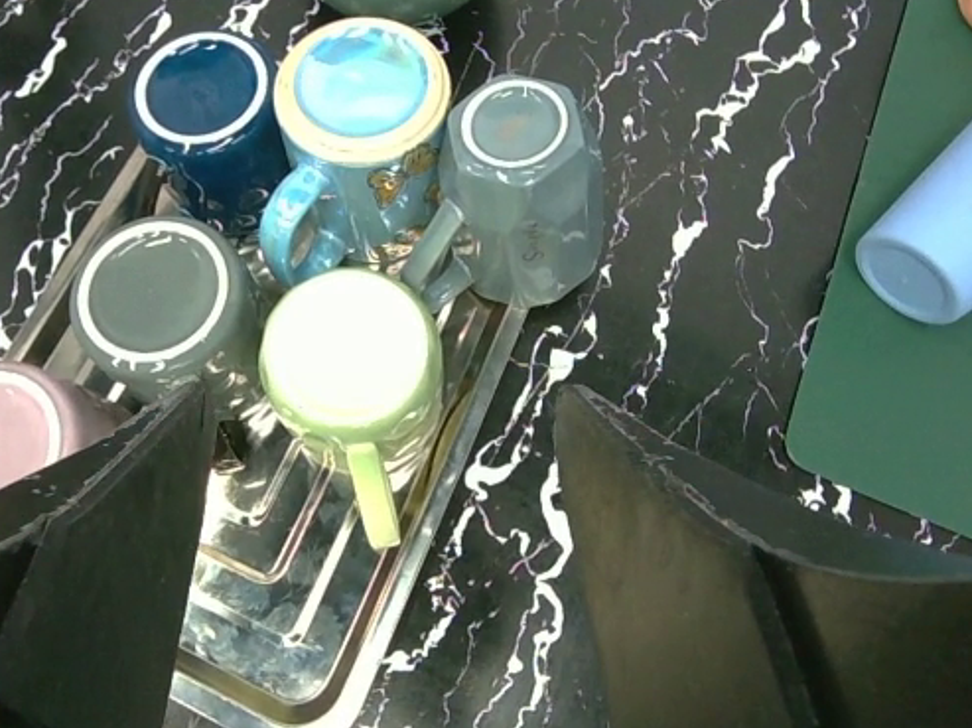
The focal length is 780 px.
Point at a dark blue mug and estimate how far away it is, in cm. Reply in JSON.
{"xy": [202, 111], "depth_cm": 39.5}
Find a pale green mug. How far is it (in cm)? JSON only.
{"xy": [351, 344], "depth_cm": 34.1}
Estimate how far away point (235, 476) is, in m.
0.411
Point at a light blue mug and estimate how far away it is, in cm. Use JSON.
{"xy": [365, 81], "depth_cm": 36.1}
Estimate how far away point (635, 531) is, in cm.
10.0
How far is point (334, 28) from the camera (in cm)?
37.4
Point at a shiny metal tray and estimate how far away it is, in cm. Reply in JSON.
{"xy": [294, 608], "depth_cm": 38.6}
